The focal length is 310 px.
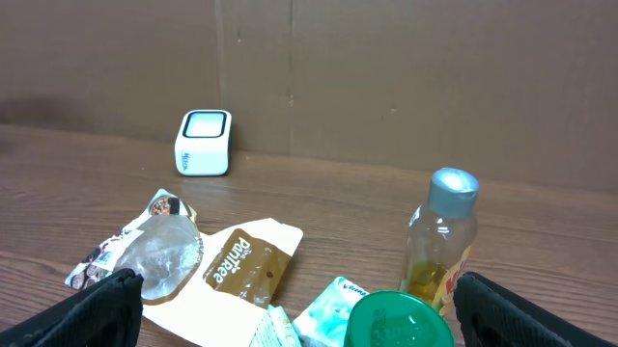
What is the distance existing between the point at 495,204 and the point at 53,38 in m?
0.931

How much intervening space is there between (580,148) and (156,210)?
26.76 inches

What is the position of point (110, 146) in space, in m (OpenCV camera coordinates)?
(-0.419, -0.054, 0.666)

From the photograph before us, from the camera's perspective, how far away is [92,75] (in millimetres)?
685

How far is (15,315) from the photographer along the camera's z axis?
28.9 cm

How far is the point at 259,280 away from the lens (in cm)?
28.8

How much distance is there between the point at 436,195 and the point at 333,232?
0.713 ft

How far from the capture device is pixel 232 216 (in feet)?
1.467

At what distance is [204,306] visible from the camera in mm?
257

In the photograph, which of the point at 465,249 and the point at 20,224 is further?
the point at 20,224

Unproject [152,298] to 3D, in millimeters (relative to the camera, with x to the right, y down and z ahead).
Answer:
(-138, 113, 278)

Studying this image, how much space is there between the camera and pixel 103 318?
3.03 inches

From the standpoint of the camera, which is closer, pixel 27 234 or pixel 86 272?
pixel 86 272

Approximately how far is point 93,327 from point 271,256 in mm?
246

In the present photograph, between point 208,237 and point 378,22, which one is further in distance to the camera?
point 378,22

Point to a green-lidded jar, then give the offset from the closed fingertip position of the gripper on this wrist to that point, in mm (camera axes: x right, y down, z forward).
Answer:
(398, 319), offset (60, 61, 108)

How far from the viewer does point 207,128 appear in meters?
0.565

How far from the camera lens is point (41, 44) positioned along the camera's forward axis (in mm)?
682
